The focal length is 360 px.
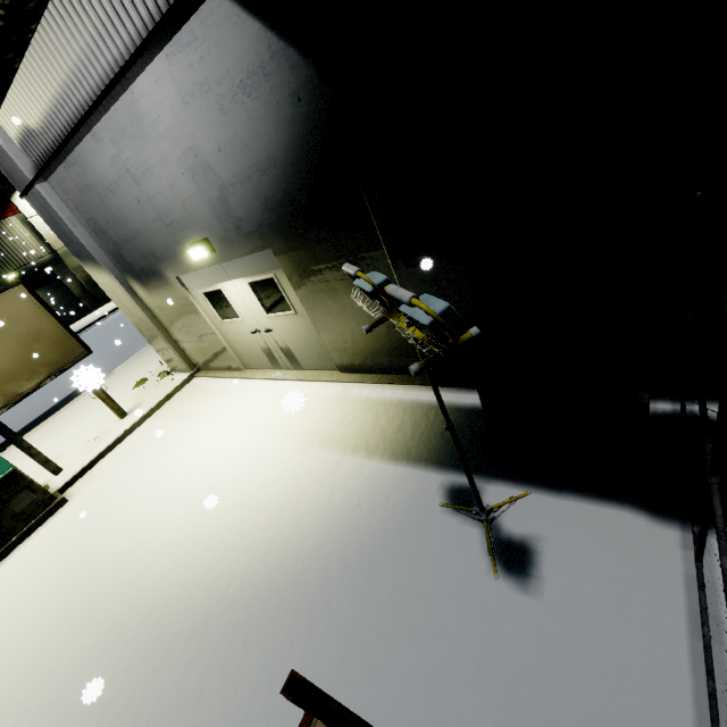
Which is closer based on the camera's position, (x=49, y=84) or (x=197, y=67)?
(x=197, y=67)

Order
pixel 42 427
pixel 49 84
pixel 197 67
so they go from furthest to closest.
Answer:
pixel 42 427, pixel 49 84, pixel 197 67

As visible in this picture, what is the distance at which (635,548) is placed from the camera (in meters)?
2.89

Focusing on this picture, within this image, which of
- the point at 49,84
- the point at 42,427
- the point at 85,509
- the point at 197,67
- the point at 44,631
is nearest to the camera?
the point at 197,67

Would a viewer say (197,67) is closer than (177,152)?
Yes

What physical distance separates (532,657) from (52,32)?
28.5 ft

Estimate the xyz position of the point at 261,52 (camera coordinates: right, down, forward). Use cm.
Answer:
(-104, -318, 372)

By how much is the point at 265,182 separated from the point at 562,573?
5313mm

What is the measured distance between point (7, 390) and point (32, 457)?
4.54 meters

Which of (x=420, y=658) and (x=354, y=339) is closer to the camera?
(x=420, y=658)

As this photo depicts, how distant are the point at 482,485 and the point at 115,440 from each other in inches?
319

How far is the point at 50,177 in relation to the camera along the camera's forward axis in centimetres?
711

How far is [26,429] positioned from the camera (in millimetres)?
12281

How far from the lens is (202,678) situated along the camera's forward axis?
342 centimetres

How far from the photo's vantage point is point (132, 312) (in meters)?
8.91

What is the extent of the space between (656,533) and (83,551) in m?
7.42

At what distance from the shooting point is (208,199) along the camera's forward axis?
545cm

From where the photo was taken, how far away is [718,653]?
229 centimetres

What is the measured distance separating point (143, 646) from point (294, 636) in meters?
1.89

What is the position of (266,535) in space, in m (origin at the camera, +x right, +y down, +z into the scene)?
(-1.20, 2.12, 4.47)

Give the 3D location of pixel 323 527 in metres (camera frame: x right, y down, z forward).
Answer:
(-0.47, 1.91, 4.23)

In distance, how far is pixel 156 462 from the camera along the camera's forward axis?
6.93m

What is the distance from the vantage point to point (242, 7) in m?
3.54
